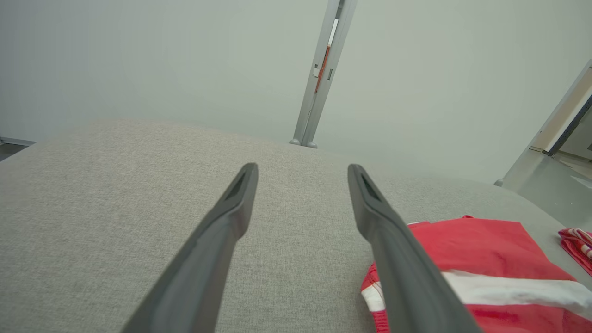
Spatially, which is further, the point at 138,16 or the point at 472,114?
the point at 472,114

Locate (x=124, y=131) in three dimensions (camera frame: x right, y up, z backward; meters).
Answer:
(-0.286, 0.047, -0.369)

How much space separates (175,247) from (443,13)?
2.891 ft

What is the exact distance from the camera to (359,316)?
20.0cm

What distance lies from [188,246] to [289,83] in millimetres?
701

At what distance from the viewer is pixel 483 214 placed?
0.402 metres

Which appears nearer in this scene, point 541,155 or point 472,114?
point 472,114

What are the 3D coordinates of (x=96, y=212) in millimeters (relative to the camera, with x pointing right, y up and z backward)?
(-203, -54, -222)

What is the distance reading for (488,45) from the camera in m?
0.714

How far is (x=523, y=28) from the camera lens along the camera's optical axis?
27.45 inches

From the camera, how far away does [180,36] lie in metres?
0.618

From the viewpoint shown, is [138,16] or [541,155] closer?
[138,16]

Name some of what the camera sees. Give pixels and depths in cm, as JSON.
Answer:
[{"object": "garment", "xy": [481, 259], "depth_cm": 20.9}]

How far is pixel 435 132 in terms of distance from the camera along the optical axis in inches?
33.92

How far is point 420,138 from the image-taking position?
0.869 metres

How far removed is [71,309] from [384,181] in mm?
425

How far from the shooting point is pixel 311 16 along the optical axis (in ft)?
2.058

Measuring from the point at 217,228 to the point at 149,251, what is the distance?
0.181 m
